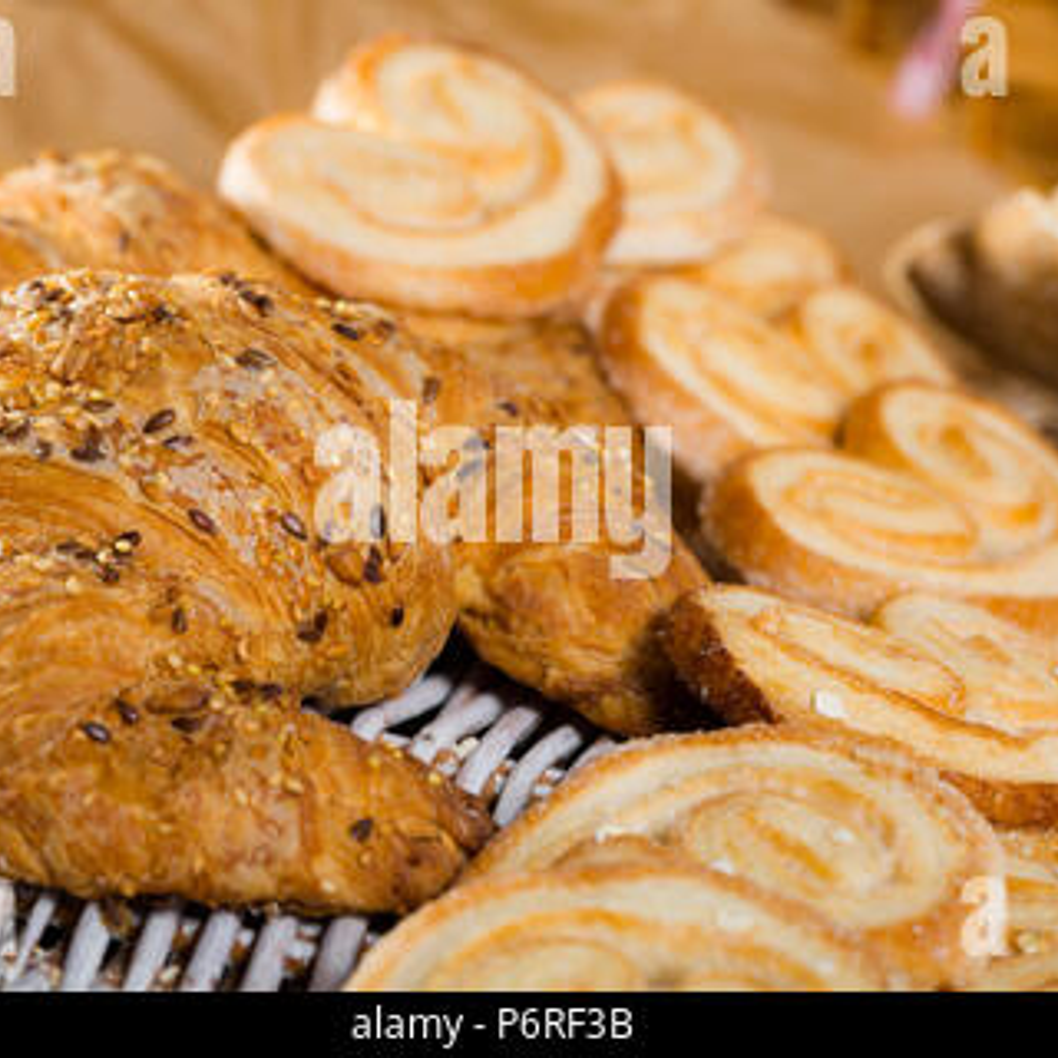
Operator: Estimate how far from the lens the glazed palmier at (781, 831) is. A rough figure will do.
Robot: 15 inches
